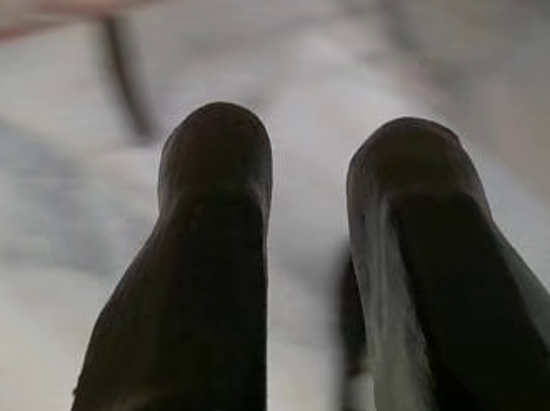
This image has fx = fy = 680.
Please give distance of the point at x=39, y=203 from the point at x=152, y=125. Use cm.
13.4 centimeters
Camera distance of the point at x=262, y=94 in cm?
63.5 centimeters
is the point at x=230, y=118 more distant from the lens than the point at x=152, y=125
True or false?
False
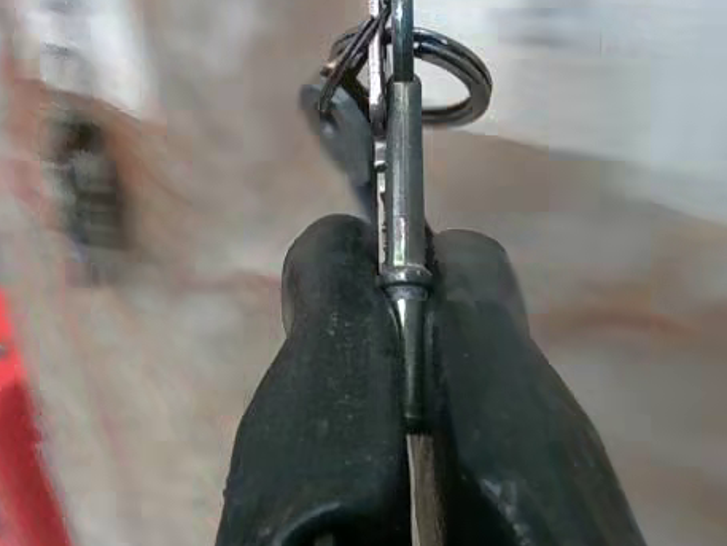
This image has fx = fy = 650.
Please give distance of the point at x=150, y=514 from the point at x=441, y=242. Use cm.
39.4 centimeters
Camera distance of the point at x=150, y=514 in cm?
42.2 centimeters
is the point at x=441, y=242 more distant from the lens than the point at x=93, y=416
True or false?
False
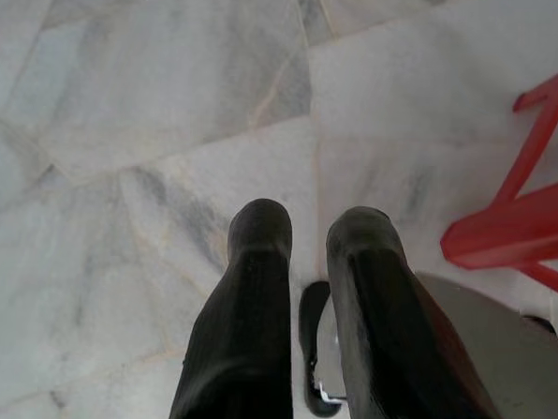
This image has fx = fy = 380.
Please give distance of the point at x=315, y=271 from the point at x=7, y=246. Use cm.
51.9 centimeters
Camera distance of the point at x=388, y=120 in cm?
64.8 centimeters
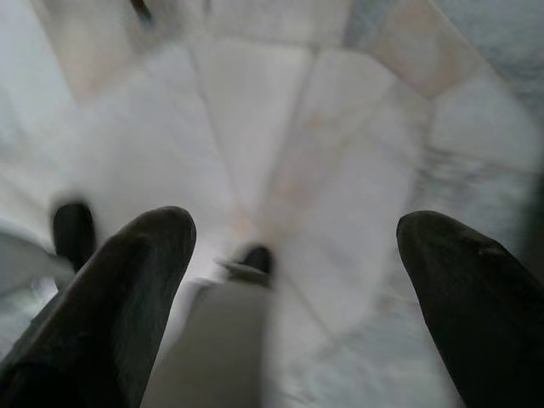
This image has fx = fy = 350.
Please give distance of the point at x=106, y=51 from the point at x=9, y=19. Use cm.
17.6 centimeters
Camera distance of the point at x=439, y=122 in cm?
60.5 centimeters
